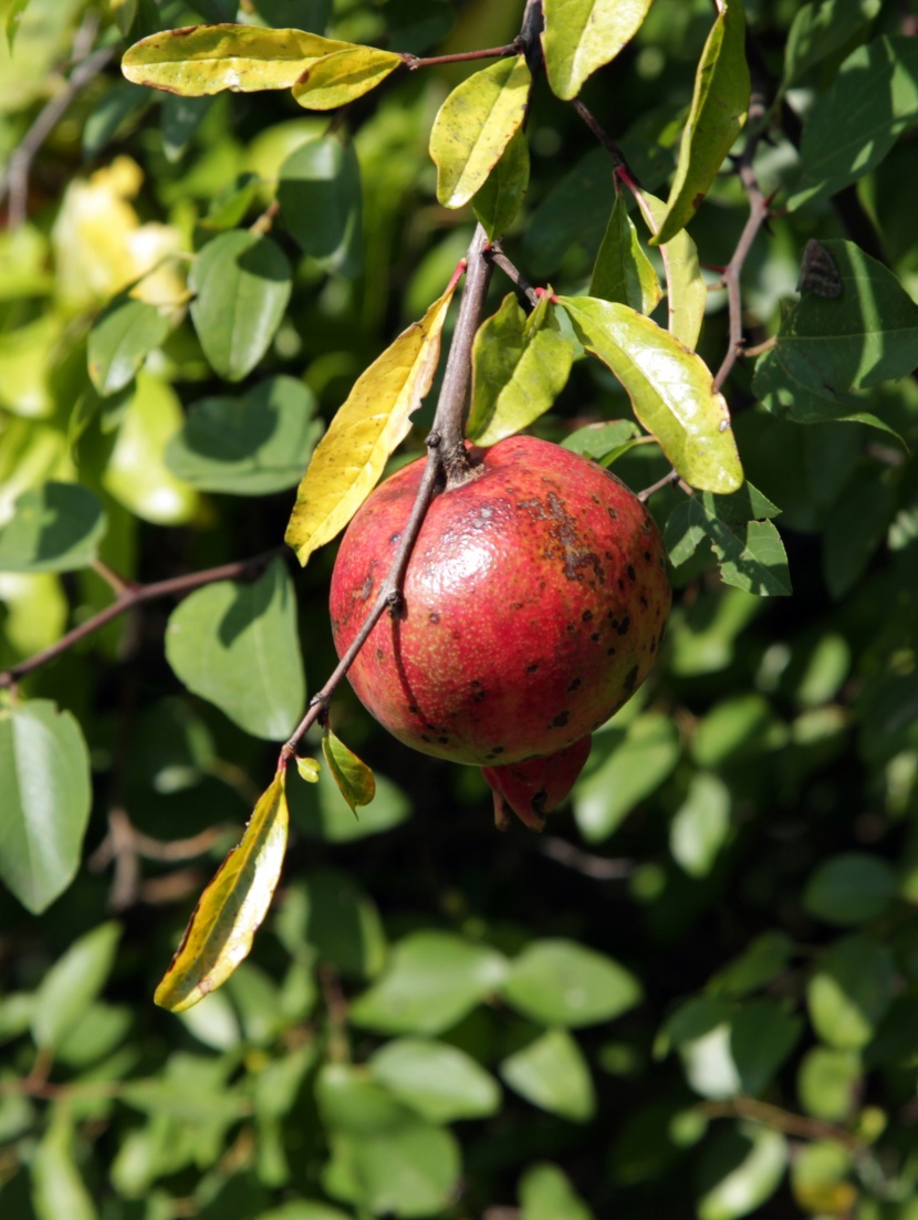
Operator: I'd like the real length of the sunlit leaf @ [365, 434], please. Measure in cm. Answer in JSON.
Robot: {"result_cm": 7.0}
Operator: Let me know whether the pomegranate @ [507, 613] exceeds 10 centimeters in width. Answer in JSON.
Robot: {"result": false}
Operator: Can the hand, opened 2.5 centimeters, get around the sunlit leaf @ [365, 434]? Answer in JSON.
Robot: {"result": true}
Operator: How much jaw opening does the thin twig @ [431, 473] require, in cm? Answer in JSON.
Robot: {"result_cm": 0.4}
